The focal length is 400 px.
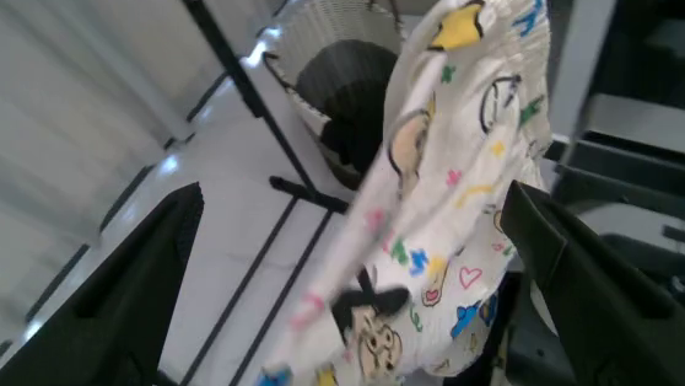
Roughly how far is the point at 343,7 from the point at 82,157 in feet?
3.43

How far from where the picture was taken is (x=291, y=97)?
958 mm

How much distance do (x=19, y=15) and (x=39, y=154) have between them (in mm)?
422

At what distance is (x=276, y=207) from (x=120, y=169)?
678 mm

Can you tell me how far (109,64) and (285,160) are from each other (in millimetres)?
669

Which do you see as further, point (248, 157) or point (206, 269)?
point (248, 157)

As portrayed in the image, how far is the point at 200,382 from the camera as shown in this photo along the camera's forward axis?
1100mm

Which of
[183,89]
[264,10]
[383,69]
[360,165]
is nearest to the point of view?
[360,165]

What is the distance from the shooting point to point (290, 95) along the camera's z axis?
961mm

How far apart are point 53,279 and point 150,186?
48.5 cm

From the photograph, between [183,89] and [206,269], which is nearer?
[206,269]

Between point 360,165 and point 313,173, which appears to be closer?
point 360,165

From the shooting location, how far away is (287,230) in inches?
50.94

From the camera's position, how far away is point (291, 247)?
1258 millimetres

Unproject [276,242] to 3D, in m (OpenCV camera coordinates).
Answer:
(-0.213, 0.161, 1.278)

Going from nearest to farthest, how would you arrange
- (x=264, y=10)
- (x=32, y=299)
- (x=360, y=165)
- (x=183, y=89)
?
(x=360, y=165)
(x=32, y=299)
(x=183, y=89)
(x=264, y=10)

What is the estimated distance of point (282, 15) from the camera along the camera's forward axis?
6.287 ft

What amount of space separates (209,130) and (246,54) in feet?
1.36

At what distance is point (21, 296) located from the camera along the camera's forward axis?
4.372 ft

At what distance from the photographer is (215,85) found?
68.79 inches

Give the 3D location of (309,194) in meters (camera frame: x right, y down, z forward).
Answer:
(-0.108, 0.007, 1.321)

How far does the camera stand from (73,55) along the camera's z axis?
4.019ft

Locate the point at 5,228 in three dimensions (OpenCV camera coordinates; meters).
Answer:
(-1.100, 0.113, 1.229)
